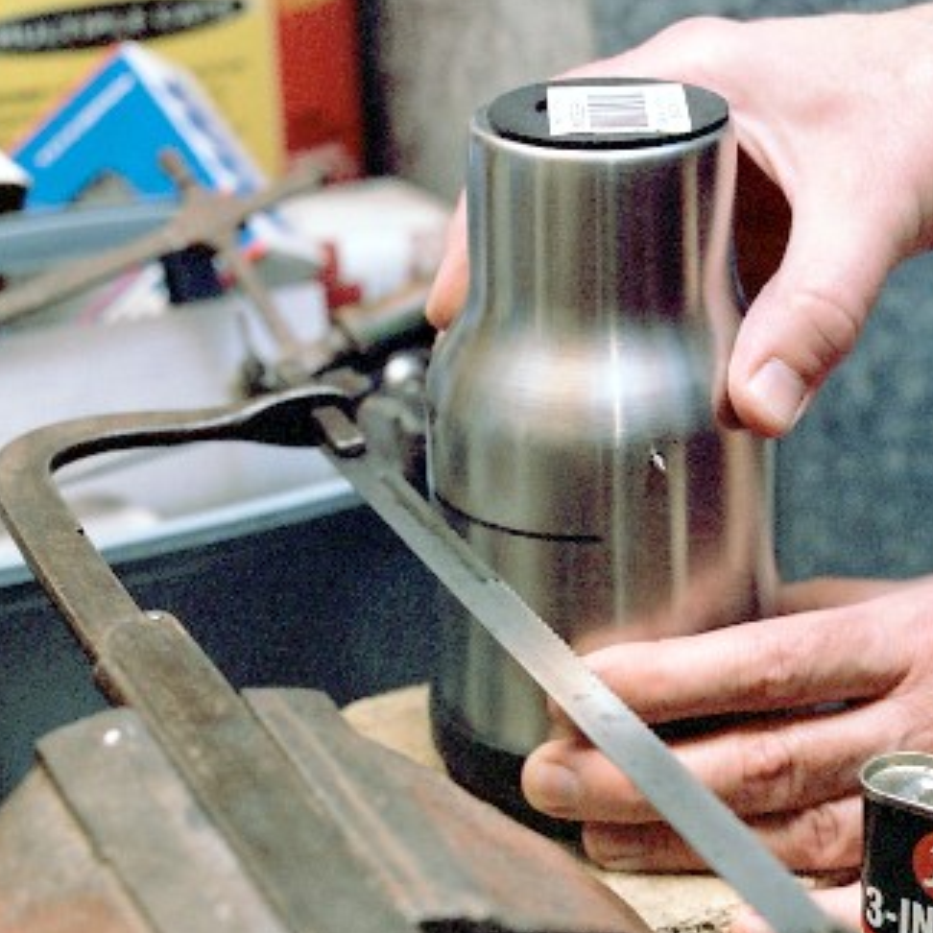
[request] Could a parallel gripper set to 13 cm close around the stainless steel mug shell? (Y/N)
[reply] Y
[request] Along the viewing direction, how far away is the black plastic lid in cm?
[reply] approx. 69.3 cm
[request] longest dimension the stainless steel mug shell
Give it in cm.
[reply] approx. 17.6 cm
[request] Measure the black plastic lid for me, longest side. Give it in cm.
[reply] approx. 5.8 cm
